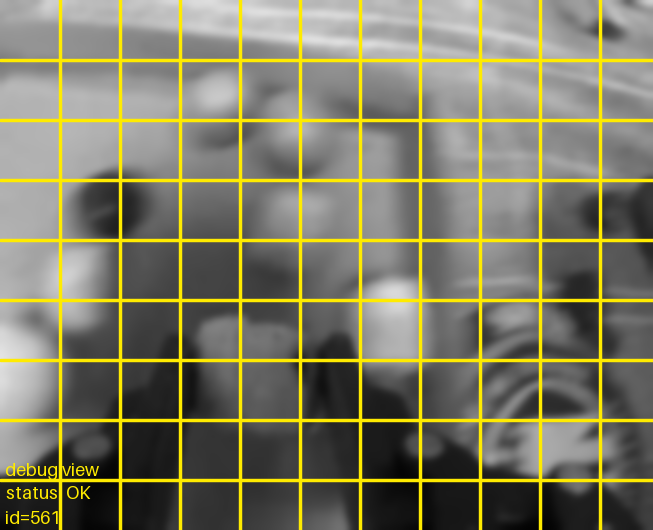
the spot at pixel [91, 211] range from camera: 6.3 in
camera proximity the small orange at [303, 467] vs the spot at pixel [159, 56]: the small orange at [303, 467]
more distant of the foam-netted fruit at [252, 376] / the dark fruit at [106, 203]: the dark fruit
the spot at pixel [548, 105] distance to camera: 10.6 in
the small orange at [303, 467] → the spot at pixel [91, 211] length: 4.3 in
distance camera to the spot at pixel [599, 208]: 9.1 in
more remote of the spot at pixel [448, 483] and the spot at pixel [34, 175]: the spot at pixel [34, 175]
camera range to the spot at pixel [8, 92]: 7.6 in
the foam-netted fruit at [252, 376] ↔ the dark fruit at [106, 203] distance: 3.6 in
